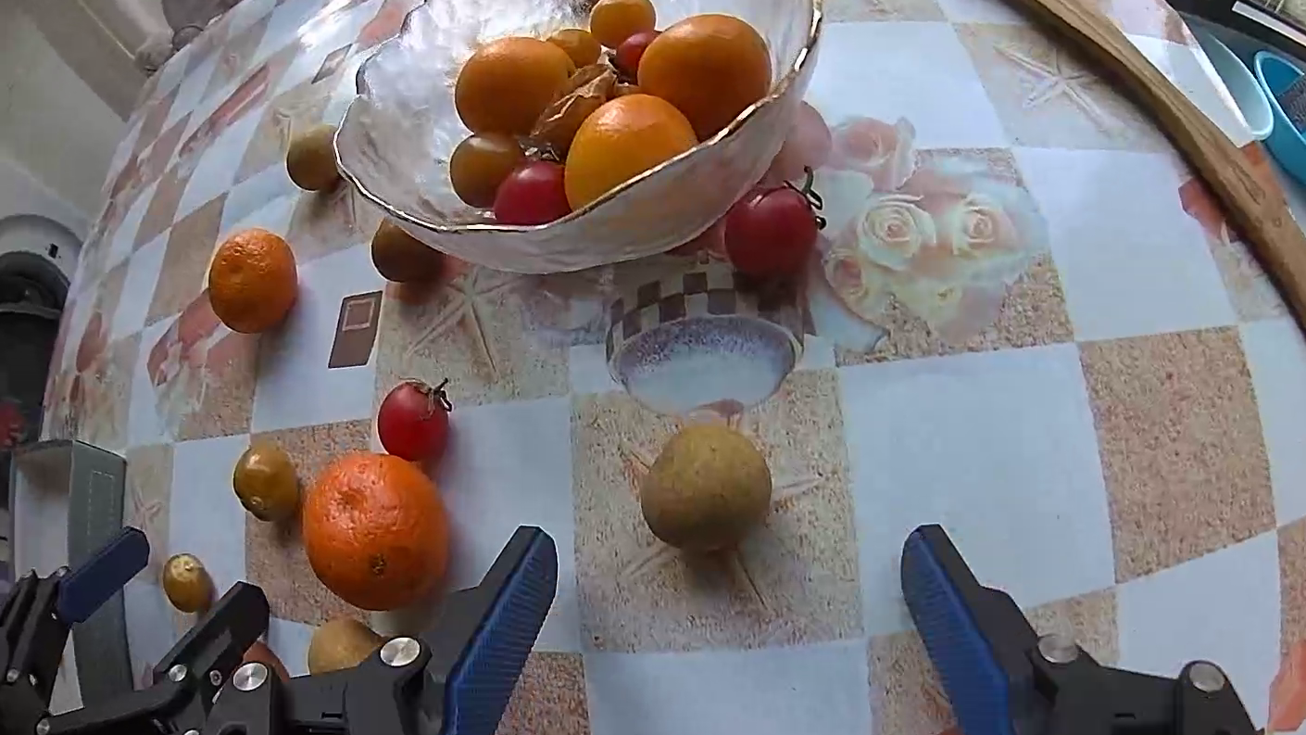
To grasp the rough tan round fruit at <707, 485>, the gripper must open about 0.023 metres.
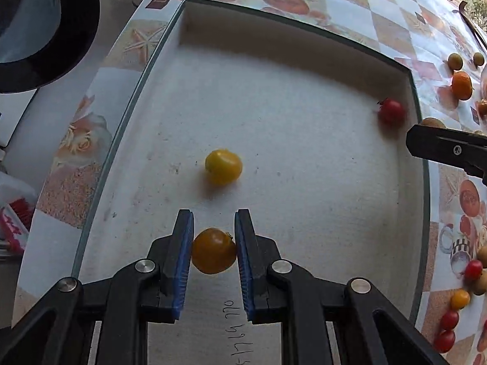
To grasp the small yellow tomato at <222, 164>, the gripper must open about 0.020 metres.
